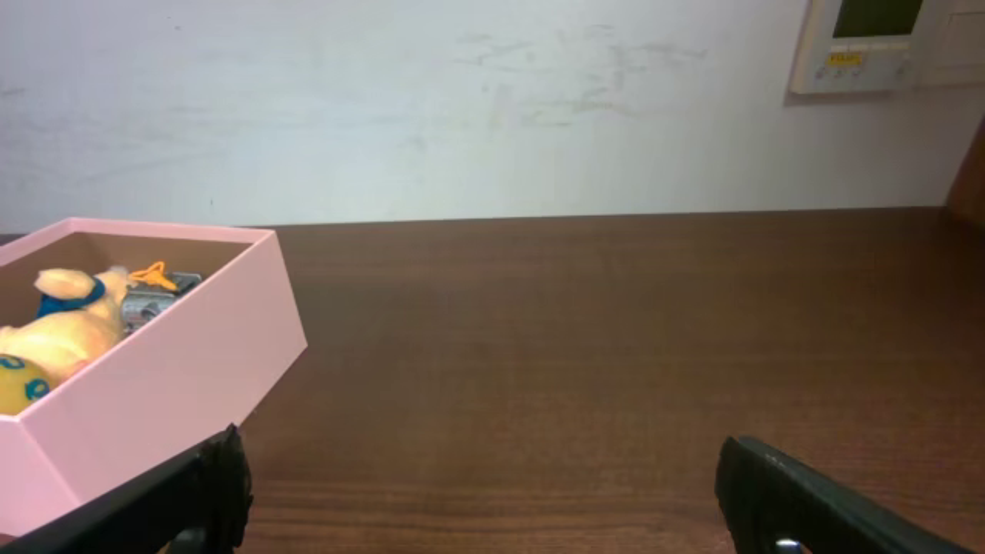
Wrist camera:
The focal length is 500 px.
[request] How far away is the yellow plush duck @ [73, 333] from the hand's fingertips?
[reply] 36.4 centimeters
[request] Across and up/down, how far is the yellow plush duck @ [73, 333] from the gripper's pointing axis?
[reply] left by 27.9 centimeters / down by 10.1 centimeters
